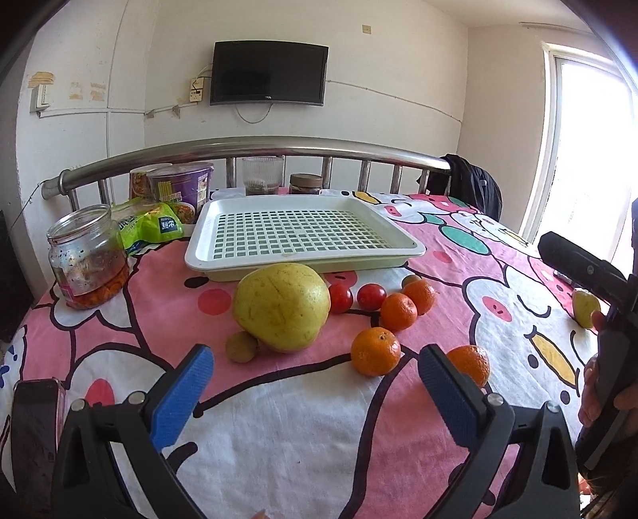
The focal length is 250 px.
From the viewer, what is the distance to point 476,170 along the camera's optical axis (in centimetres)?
81.5

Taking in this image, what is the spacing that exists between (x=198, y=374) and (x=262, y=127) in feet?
5.599

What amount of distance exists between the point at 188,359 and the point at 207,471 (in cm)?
8.9

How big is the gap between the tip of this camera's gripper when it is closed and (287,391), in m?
0.066

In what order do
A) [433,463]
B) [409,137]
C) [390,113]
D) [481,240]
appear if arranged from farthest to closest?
[409,137] > [390,113] > [481,240] > [433,463]

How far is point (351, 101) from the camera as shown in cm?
144.8

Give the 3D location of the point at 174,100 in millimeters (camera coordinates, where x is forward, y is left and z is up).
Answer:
(1104, 927, 1153)

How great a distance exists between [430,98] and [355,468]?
2365 mm

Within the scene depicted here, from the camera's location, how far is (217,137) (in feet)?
4.463

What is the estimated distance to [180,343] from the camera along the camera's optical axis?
7.40 inches

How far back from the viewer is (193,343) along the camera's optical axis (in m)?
0.192

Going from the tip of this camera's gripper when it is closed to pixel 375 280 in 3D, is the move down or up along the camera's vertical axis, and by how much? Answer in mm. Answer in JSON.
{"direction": "up", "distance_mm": 28}

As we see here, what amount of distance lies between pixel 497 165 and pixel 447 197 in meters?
1.388

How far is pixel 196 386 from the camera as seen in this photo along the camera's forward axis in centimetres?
8.7

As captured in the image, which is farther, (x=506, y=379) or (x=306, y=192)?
(x=306, y=192)

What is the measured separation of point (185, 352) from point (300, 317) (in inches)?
4.28

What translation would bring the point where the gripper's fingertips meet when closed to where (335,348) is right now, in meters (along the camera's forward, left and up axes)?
(0.080, -0.018, -0.030)

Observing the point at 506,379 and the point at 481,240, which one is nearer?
the point at 506,379

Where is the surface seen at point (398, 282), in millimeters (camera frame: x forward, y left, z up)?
(308, -109, -10)

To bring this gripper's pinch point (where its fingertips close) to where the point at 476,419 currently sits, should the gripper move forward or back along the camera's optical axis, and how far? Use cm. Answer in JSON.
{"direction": "back", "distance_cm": 7.5}

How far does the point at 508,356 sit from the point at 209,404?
29.9 cm

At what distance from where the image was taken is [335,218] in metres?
0.446

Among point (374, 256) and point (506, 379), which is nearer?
point (506, 379)

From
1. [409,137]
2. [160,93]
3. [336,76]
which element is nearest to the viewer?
[160,93]

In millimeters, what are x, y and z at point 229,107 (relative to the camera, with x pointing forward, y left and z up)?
(1266, 561, 1101)

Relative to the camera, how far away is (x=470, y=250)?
43.1cm

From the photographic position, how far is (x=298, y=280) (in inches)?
6.67
